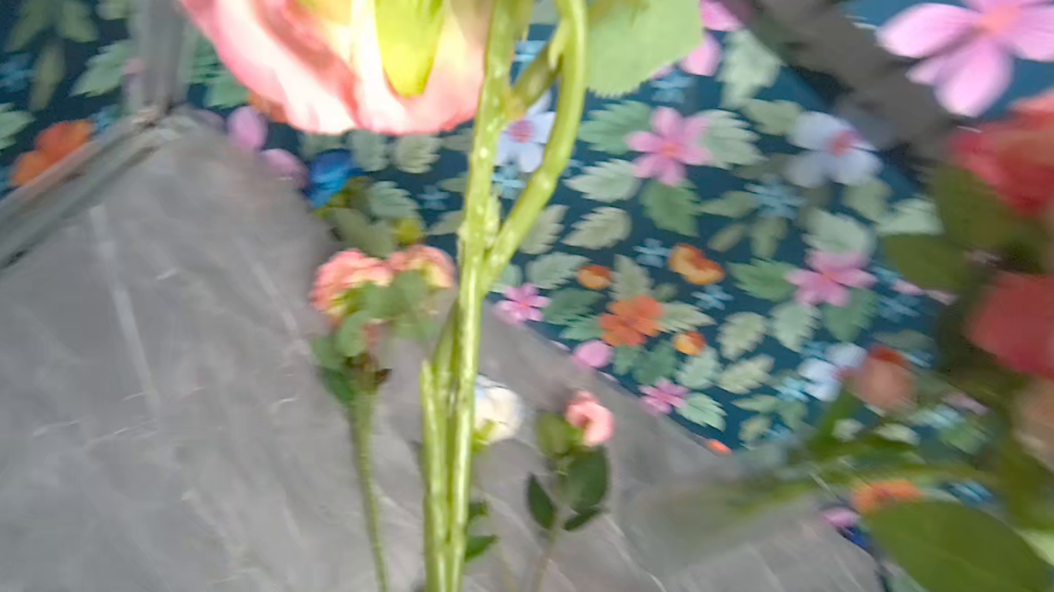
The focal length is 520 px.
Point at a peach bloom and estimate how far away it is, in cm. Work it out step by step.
Pixel: (588, 416)
Opposite edges: (574, 395), (605, 441)
Size in the image = √((605 - 574)² + (441 - 395)²) = 55 px
True size ≈ 5.7 cm
Distance = focal length · true size / size in the image = 520 · 5.7 / 55 = 53.9 cm
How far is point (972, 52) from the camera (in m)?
0.415
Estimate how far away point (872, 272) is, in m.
0.552
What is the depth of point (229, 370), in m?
0.421
